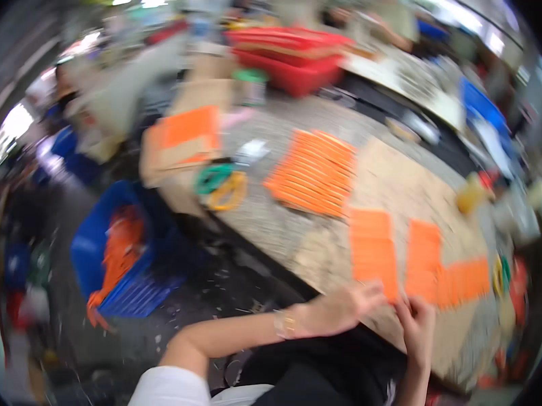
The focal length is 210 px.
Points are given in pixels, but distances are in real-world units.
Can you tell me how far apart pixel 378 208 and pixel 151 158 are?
2.034 feet

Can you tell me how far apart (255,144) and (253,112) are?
144mm

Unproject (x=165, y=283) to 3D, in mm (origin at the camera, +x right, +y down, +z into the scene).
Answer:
(-553, 429, 942)

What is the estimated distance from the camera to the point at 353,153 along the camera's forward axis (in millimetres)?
471

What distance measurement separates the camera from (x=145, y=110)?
0.63 metres

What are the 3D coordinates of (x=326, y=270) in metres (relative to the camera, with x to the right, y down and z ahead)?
(0.105, 0.125, 0.367)

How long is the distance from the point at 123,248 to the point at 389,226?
107.8cm

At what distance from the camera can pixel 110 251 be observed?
0.83 m

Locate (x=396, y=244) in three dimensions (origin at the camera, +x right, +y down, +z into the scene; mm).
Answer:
(255, 83, 362)

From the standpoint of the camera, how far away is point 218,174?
1.591 ft

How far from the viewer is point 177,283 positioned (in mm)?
992

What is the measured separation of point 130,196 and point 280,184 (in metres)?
0.85

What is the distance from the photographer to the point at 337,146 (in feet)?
1.56

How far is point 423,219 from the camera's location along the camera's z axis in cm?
37.9

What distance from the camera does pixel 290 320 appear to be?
25.9cm

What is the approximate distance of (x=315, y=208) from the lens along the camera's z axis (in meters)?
0.42
